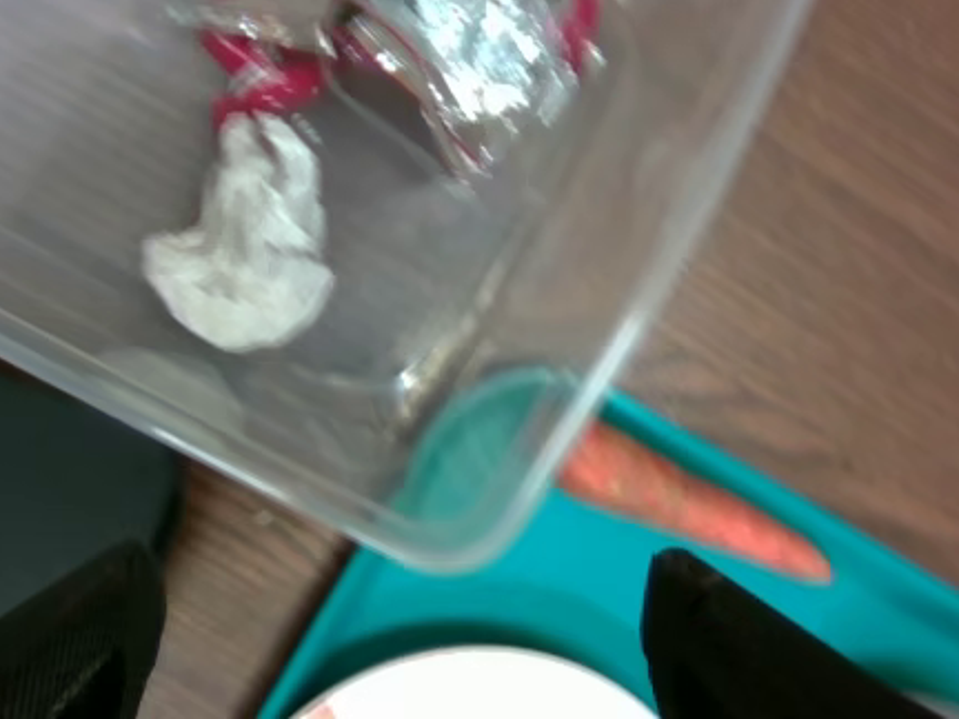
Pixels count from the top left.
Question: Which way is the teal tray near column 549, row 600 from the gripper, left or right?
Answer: For the teal tray near column 549, row 600, it's right.

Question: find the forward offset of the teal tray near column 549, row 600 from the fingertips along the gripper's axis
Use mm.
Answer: 126 mm in the pointing direction.

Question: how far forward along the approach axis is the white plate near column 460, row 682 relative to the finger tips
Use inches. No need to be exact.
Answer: Looks like 4 in.

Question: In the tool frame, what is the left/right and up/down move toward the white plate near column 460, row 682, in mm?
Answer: It's 20 mm to the right and 156 mm down.

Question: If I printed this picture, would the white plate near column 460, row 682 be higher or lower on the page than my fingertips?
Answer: In the picture, the white plate near column 460, row 682 appears lower than the fingertips.

